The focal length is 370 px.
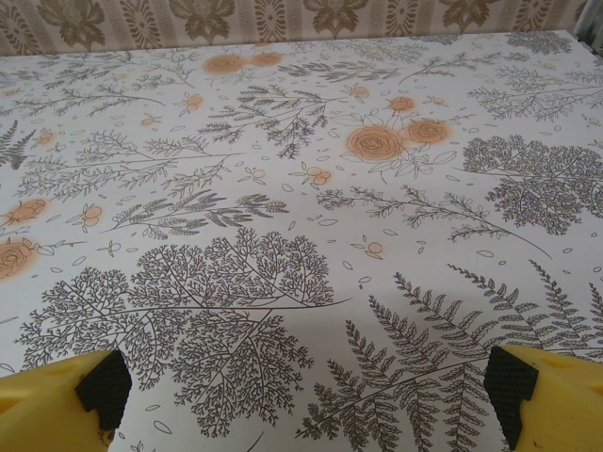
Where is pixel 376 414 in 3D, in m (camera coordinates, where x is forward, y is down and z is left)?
(0.150, 0.077, -0.030)

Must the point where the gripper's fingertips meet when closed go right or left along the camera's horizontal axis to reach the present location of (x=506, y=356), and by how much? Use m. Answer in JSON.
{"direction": "right", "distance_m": 0.047}

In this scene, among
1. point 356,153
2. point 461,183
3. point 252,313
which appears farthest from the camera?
point 356,153

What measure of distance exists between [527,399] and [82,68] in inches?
17.04

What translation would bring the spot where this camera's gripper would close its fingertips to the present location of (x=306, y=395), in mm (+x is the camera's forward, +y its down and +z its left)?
(62, 37, 0)

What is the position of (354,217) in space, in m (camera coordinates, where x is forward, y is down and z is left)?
(0.219, -0.005, -0.030)

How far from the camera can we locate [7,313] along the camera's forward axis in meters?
0.187

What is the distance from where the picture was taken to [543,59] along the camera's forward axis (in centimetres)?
33.0

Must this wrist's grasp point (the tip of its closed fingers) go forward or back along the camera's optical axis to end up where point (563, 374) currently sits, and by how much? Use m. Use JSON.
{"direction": "back", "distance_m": 0.021}

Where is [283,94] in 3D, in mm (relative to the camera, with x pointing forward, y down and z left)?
(311, -111, 18)

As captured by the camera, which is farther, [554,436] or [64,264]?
[64,264]

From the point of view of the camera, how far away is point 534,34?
0.364 m

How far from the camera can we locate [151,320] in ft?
0.595

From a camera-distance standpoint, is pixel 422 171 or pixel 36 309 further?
pixel 422 171

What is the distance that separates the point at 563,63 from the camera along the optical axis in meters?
0.325

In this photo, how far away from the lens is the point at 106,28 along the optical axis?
15.82 inches

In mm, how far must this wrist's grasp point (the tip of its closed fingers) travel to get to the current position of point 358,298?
95

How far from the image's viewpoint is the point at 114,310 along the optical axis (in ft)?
0.610

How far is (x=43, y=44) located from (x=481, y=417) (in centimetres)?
53.7

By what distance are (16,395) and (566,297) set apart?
8.47 inches

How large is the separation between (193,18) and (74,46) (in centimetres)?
14.6

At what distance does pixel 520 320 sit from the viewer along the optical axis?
0.567ft

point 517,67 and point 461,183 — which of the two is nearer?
point 461,183

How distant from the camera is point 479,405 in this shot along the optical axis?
0.150 metres

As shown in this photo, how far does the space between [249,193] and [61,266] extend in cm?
11.4

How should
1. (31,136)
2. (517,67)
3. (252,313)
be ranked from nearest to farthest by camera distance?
(252,313), (31,136), (517,67)

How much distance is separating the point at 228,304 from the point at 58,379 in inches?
4.41
